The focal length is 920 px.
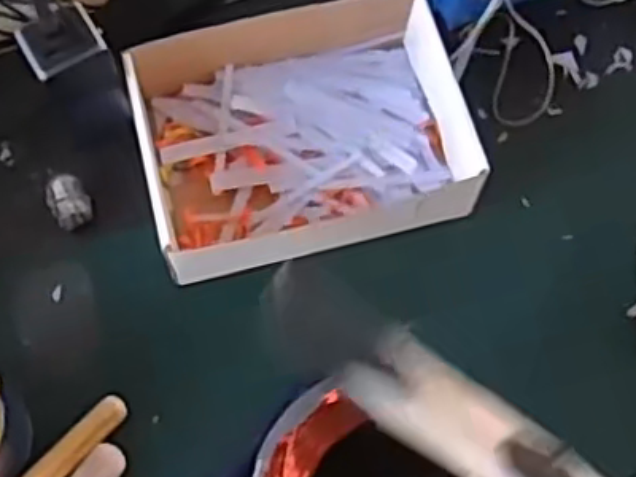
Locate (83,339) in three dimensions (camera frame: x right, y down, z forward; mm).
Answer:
(-177, 75, 697)

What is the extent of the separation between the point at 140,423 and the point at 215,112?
0.815 feet

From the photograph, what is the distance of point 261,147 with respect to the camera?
73.6 cm

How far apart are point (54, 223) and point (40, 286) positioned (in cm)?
5.2

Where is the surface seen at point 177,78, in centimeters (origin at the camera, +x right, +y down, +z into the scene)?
(-11.6, -13.2, 75.1)

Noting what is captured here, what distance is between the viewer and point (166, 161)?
73.2cm

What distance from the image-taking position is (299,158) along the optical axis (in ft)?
2.416

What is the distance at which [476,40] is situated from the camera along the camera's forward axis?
2.616 ft

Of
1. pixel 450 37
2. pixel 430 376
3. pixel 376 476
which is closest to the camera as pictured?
pixel 430 376

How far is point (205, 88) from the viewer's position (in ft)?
2.460

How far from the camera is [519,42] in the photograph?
2.582 feet

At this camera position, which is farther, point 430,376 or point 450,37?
point 450,37

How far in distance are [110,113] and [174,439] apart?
25.4 cm

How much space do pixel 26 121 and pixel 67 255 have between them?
0.135 metres

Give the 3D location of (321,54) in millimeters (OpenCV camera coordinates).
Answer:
(3, -157, 776)

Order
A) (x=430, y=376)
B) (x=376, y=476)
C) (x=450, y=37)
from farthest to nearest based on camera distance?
1. (x=450, y=37)
2. (x=376, y=476)
3. (x=430, y=376)

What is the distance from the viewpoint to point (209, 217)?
72.5 cm

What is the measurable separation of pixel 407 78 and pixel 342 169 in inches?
4.12

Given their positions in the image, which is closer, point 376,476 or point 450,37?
point 376,476

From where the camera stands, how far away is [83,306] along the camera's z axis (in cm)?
70.6

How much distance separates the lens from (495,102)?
77.6cm

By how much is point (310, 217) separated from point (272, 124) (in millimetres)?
82
